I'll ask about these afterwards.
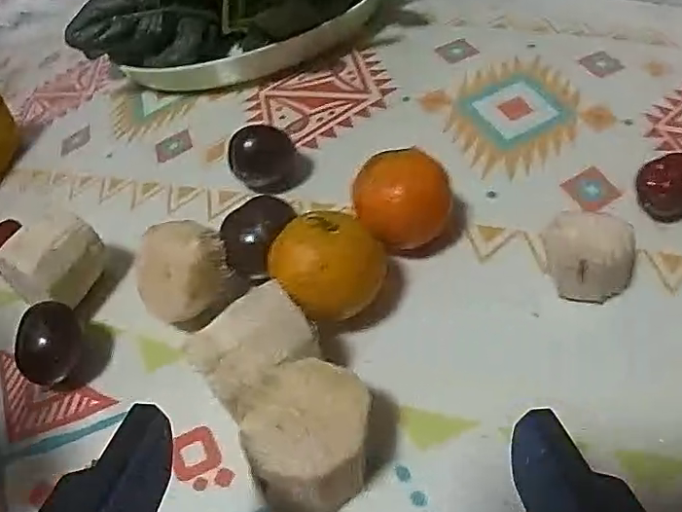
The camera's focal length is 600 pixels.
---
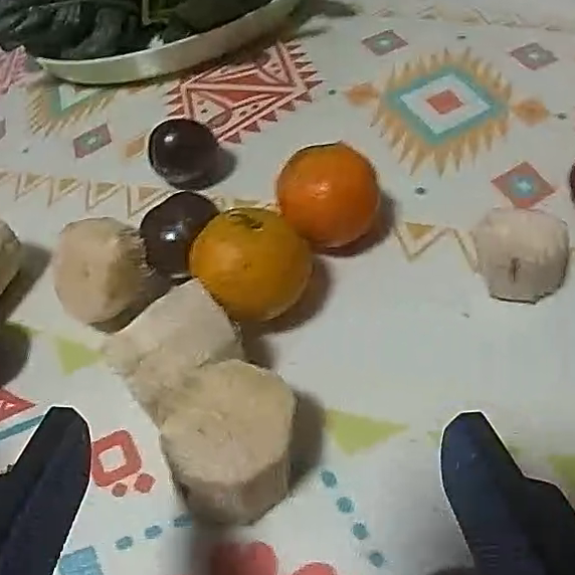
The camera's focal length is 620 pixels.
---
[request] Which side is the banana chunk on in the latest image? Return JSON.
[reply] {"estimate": "right"}
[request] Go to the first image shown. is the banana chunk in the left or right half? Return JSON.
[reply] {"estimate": "right"}
